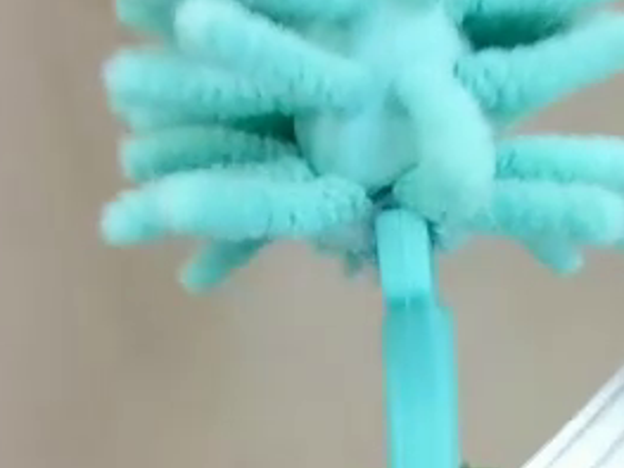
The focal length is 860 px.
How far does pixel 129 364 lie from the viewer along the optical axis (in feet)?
1.324

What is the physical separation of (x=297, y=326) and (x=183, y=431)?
0.076 meters

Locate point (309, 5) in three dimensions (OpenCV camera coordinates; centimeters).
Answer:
(0.0, -2.7, 9.9)

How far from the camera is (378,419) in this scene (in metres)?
0.429

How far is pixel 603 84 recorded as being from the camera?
0.488m

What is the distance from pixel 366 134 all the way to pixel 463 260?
1.185 feet

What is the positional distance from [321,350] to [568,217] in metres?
0.324

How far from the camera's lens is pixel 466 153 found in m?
0.097

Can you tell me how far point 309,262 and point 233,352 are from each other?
0.194 ft

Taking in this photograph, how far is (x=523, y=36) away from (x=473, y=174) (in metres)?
0.025

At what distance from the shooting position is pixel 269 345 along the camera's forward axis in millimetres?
421

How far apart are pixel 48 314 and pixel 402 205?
1.073ft

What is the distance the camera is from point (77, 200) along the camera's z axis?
0.407 metres

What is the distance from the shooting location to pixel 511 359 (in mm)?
451

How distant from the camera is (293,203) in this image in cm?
10.1

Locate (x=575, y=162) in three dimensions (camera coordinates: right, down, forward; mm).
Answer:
(35, -10, 112)

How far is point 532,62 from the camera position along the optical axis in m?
0.106

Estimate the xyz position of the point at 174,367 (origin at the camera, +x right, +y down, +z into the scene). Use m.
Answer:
(-0.067, 0.063, 0.409)
